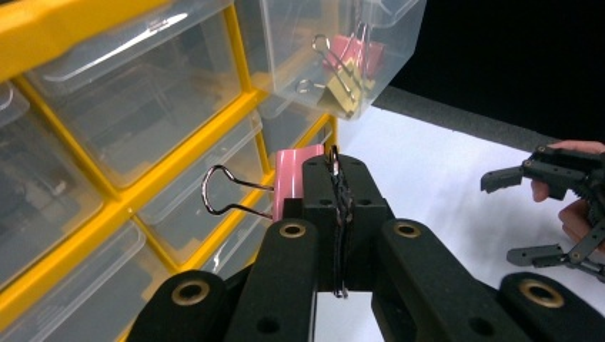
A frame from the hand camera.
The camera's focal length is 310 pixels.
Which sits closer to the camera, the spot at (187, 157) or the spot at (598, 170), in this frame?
It's the spot at (187, 157).
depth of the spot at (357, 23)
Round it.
It's 16 centimeters away.
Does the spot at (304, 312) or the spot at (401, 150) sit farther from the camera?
My answer is the spot at (401, 150).
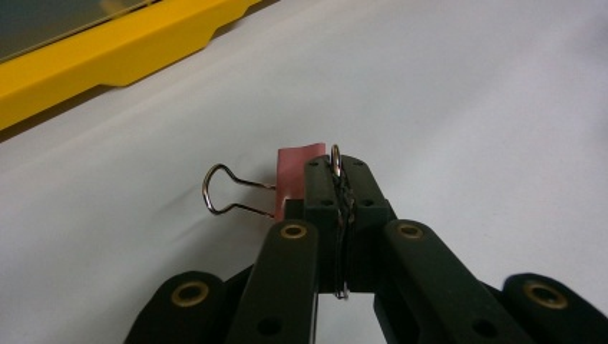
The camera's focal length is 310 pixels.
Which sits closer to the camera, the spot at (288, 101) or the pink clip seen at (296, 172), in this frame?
It's the pink clip seen at (296, 172).
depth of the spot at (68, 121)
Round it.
It's 14 centimeters away.
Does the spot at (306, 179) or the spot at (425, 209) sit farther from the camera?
My answer is the spot at (425, 209).
